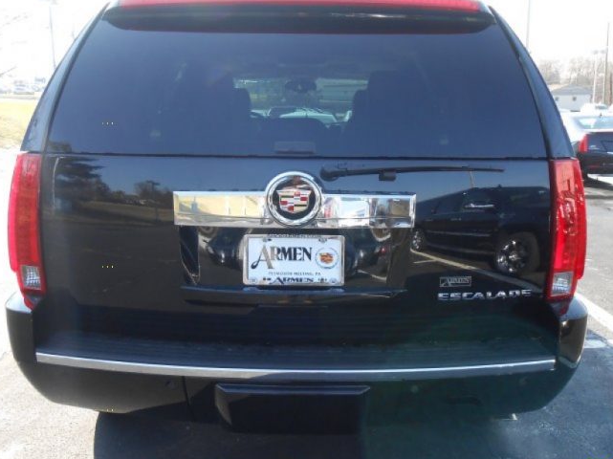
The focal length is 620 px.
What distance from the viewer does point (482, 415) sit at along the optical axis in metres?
2.24

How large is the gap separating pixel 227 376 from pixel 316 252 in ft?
1.67

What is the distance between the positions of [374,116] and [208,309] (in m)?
0.91

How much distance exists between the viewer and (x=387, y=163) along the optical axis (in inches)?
83.8

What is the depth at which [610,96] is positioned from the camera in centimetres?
5653

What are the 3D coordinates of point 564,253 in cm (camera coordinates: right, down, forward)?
(93, 9, 224)

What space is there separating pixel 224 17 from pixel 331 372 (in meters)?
1.35

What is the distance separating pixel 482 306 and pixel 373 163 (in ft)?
2.17

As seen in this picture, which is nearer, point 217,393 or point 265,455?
point 217,393

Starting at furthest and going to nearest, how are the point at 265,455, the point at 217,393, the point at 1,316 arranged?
the point at 1,316 > the point at 265,455 > the point at 217,393

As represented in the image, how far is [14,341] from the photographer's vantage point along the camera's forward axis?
223 centimetres

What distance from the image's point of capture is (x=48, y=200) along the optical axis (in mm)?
2158

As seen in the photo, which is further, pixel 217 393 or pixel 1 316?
pixel 1 316

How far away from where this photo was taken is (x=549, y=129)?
2.21m

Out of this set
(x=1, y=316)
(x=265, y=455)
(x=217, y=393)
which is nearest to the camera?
(x=217, y=393)

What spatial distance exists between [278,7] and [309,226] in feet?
2.81

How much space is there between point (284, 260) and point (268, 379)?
1.31 feet

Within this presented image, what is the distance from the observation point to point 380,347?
2243mm

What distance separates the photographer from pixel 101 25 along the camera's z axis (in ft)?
7.79

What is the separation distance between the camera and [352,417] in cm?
211

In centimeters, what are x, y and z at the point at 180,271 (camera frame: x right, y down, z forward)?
(-45, 15, 218)

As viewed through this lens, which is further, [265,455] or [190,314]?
[265,455]

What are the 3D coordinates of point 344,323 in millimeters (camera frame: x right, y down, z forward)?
(137, 338, 2235)
